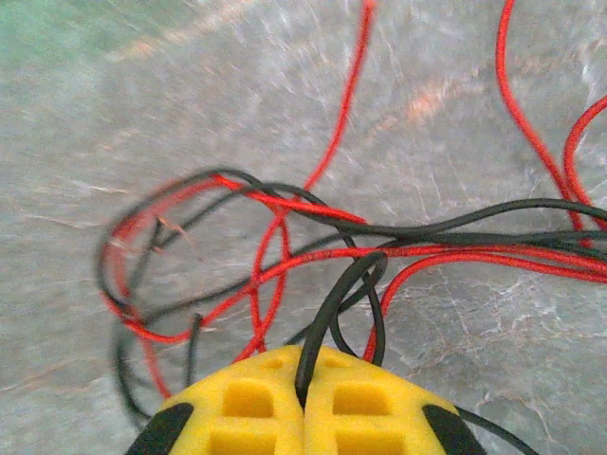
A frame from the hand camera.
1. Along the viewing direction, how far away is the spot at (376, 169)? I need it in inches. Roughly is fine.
7 inches
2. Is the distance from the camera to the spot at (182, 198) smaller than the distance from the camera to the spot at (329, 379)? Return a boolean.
false
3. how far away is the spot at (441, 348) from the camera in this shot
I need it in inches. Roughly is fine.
6 inches
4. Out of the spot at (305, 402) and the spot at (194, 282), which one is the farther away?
the spot at (194, 282)
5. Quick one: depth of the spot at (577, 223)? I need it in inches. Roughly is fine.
6 inches
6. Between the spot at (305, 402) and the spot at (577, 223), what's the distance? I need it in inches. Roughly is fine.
5 inches
